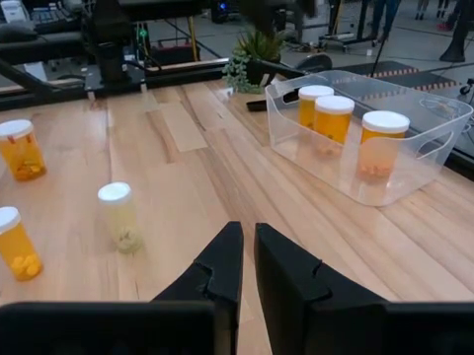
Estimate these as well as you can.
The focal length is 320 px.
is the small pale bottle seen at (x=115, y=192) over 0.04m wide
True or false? False
